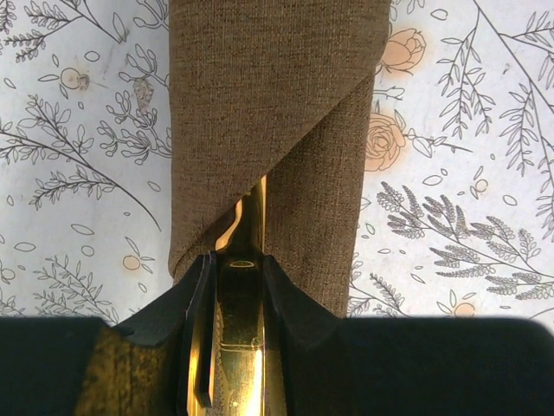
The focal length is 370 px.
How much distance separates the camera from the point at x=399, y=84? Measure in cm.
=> Approximately 16.7 centimeters
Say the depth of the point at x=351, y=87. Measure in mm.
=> Approximately 155 millimeters
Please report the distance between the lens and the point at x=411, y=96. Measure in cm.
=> Approximately 16.9 centimeters
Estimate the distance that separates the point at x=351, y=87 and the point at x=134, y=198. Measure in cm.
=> Approximately 10.9 centimeters
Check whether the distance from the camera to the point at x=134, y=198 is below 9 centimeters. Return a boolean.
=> False
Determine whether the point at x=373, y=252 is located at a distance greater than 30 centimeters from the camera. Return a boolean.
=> False
